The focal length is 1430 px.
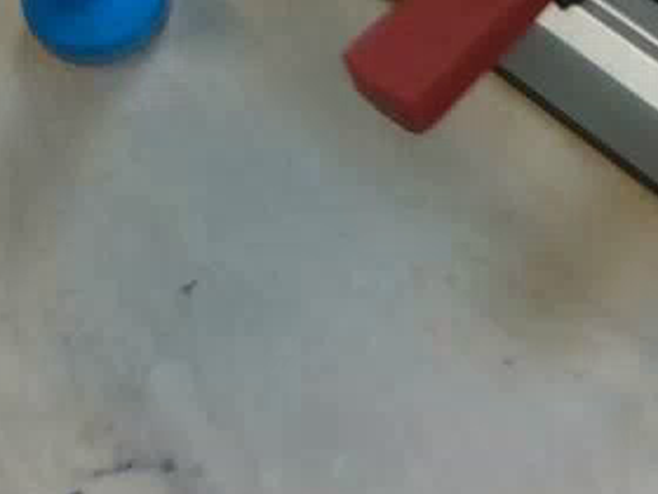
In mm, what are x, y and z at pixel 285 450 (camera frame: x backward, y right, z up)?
(-425, -13, -60)

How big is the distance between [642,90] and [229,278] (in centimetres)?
14.3

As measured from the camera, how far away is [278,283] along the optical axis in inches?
17.87

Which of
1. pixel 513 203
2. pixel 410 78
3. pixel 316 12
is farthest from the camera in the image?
pixel 316 12

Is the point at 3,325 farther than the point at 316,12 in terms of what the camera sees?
No

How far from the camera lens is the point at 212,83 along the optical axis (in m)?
0.50

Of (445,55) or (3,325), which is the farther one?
(3,325)

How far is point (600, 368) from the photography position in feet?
1.38

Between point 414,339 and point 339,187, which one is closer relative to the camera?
point 414,339

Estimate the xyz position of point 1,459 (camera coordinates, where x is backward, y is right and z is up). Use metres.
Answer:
(-0.439, -0.098, -0.064)

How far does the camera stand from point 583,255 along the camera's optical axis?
44.1 centimetres

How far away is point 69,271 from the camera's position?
46.9 centimetres

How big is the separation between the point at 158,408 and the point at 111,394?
0.052 feet

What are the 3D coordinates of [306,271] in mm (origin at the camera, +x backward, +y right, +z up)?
(-454, -7, -8)

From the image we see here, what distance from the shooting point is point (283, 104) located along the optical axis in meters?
0.49

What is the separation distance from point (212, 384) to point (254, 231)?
0.177 ft

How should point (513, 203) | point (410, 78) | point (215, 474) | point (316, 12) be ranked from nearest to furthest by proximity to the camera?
point (410, 78) < point (215, 474) < point (513, 203) < point (316, 12)

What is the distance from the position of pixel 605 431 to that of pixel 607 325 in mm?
34

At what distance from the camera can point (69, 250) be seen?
47.3 centimetres

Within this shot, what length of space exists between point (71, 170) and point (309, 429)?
0.420 ft

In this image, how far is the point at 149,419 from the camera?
438mm

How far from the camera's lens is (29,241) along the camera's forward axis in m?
0.48

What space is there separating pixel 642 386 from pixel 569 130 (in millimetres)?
93
